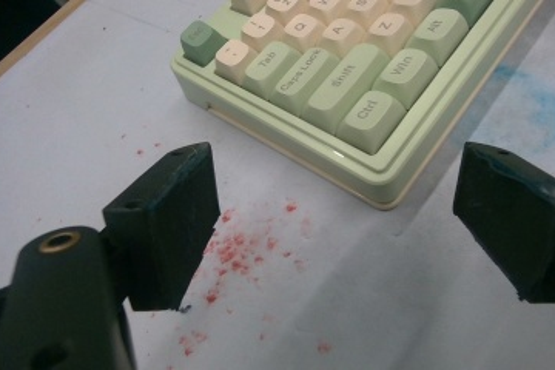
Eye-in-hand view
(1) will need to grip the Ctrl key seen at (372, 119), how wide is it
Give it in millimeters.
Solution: About 22 mm
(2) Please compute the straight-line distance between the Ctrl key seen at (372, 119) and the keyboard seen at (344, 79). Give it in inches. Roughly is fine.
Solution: About 1 in
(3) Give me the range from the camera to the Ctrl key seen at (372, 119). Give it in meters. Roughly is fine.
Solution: About 0.12 m
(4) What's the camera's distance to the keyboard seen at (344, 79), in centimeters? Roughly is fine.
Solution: About 13 cm
